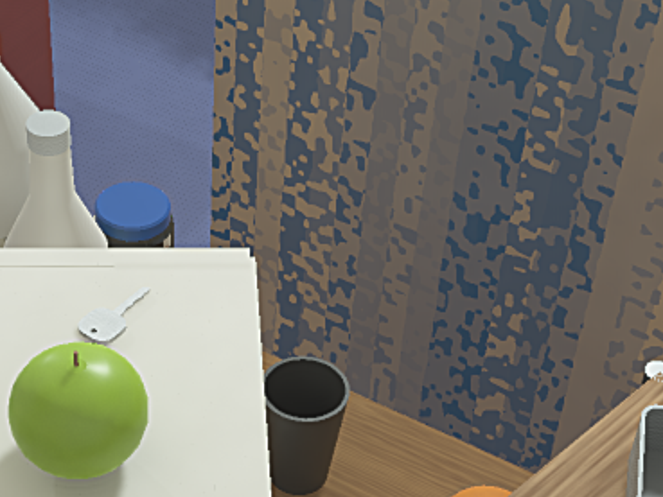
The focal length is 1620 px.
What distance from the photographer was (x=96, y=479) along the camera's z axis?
914 millimetres

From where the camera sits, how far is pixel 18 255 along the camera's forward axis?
1050mm

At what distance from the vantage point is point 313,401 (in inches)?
50.34

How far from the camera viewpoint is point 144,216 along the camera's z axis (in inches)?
50.90

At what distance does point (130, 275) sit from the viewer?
1044 millimetres
